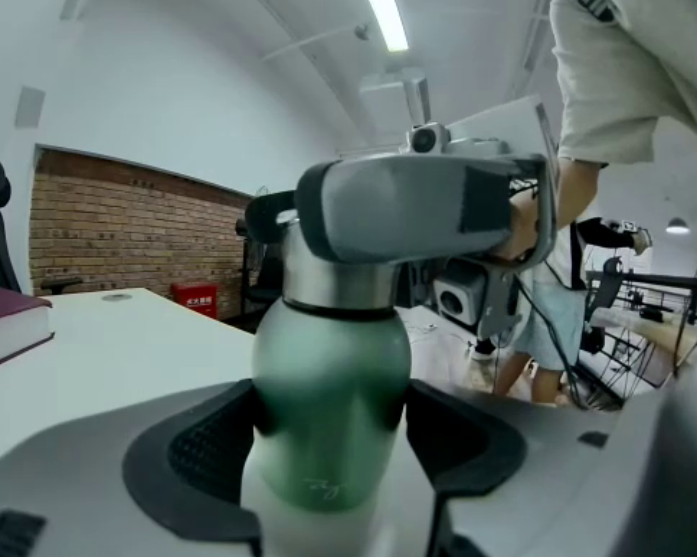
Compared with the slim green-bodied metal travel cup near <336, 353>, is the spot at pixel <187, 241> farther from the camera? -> yep
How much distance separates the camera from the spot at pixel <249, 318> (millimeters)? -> Its depth is about 2296 millimeters.
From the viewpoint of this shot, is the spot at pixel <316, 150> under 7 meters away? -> yep
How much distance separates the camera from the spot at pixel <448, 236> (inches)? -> 2.8 inches, roughly.
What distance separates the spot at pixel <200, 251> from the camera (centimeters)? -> 179.4 centimeters, roughly.
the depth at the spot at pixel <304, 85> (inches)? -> The camera is 94.1 inches from the spot at pixel <304, 85>.
